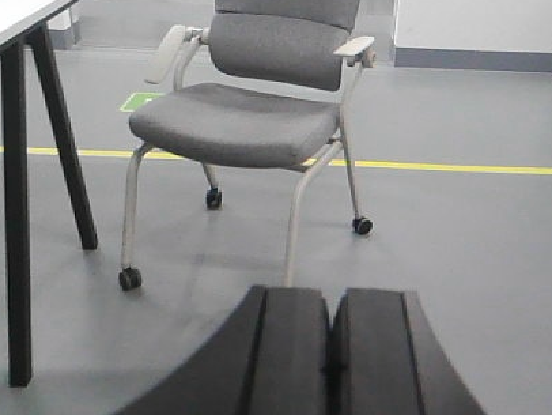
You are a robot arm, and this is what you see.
[request] Is the surface at (479, 135) further away from the camera than the surface at (162, 102)? Answer yes or no.
[reply] Yes.
[request] How far off is the surface at (131, 185) from whoever took this picture?
[reply] 1.67 meters.
[request] Which of these two is further from the camera: the surface at (25, 174), the surface at (438, 355)?
[reply] The surface at (25, 174).
[request] What's the range from the camera to the surface at (163, 368)?
[reply] 1.47 meters.
[request] quick q: the surface at (12, 349) under 1 meter from the cam? Answer yes or no.
[reply] No.
